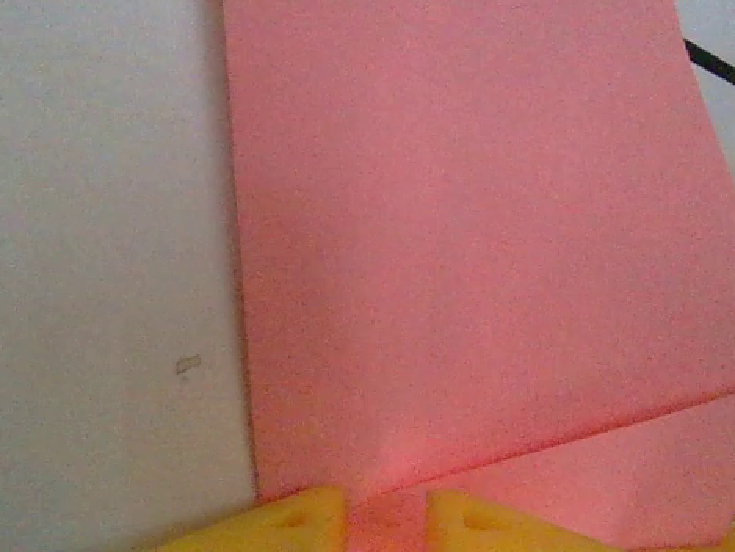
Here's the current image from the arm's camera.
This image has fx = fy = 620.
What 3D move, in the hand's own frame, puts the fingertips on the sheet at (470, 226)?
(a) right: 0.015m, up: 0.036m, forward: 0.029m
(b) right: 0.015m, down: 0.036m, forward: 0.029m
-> a
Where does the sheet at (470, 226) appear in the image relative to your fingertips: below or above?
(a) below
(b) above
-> b
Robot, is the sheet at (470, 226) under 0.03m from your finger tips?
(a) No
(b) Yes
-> a
